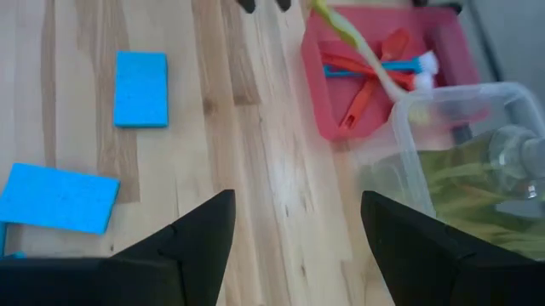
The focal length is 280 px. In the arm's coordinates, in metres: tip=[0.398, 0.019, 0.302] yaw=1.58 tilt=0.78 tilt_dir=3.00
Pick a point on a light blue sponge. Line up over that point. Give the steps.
Light blue sponge: pixel (52, 198)
Where the gripper would land: (248, 251)
Error right in the image ≈ -0.220 m
Error up in the image ≈ 0.048 m
Image right, in the arm's axes = (cos(yaw), sin(yaw)) = (cos(1.58), sin(1.58)) = (-0.009, 1.000)
Image up, in the arm's axes = (-sin(yaw), cos(yaw)) = (-1.000, -0.009)
Move = error right · image right + error up · image up = -0.220 · (-0.009, 1.000) + 0.048 · (-1.000, -0.009) = (-0.046, -0.220) m
Target = tip + move = (0.398, 0.019) + (-0.046, -0.220) = (0.352, -0.201) m
Length of the move = √((-0.046)² + (-0.220)²) = 0.225 m
Lined up already (within 0.02 m)? 0.225 ≥ 0.02, so no
